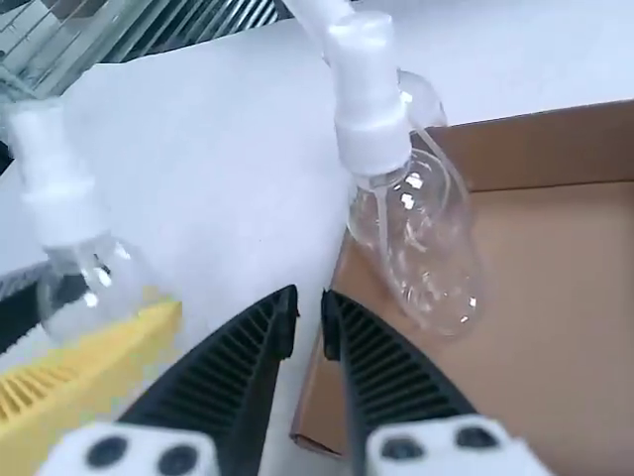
[request] Find how much deeper point (217, 46) is than point (393, 461) in this image. Measure in cm.
[reply] approximately 45.8 centimetres
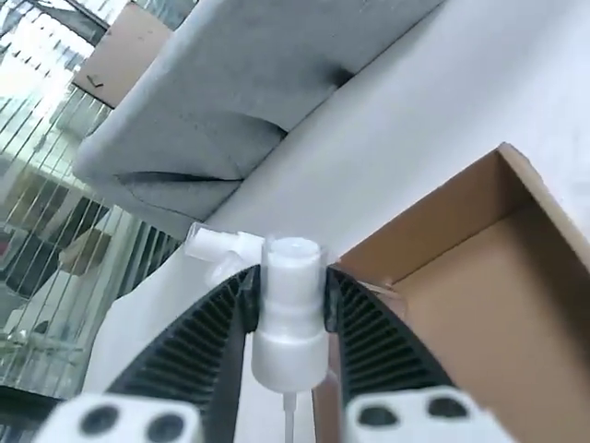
[request] Find how much deeper point (231, 41) is than point (187, 322) in this image. Measure in cm.
[reply] approximately 29.6 centimetres
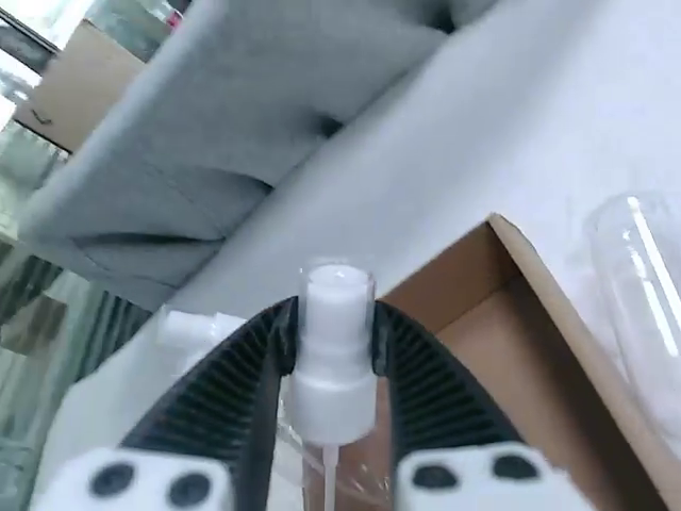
[request] Find how much deeper point (601, 472) is than point (411, 471) in this image. Measure in cm.
[reply] approximately 13.8 centimetres
